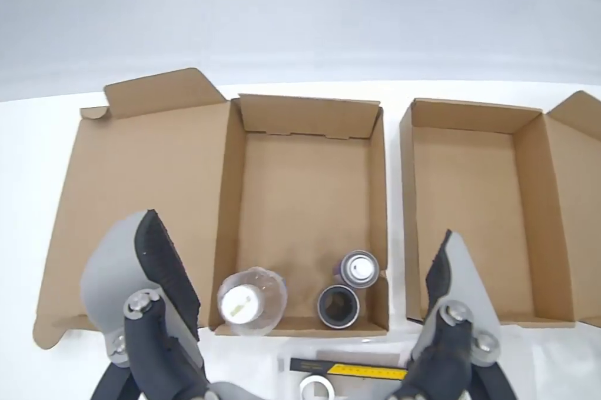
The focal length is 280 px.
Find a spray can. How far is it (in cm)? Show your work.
Location: (357, 269)
Opposite edges: (338, 269), (379, 269)
Size in the image = 379 - 338 = 41 px
True size ~ 4.6 cm
Depth = focal length * true size / size in the image = 280 * 4.6 / 41 = 31.4 cm
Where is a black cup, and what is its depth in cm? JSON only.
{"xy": [338, 306], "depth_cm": 34.5}
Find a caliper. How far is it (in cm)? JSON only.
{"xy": [362, 372], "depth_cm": 37.8}
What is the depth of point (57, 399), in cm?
36.2
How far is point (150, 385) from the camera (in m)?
0.068
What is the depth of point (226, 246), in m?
0.382
